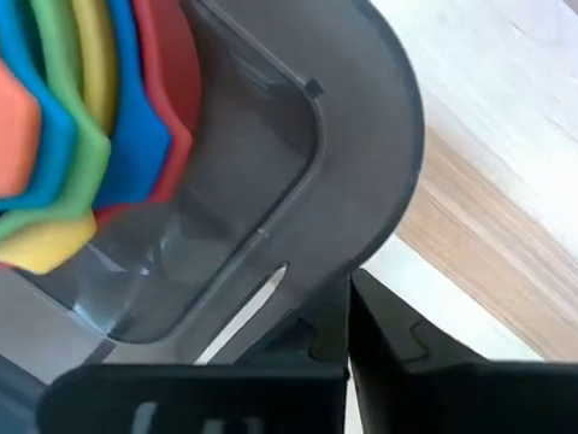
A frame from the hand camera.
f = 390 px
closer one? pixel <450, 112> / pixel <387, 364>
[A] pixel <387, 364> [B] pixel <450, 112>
A
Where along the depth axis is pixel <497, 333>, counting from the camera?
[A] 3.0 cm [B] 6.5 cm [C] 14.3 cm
C
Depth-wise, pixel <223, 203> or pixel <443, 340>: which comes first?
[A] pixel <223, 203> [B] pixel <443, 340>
B
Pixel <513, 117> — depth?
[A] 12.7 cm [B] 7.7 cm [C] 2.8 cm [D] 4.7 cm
A
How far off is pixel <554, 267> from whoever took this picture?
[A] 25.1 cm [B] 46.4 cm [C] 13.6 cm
C
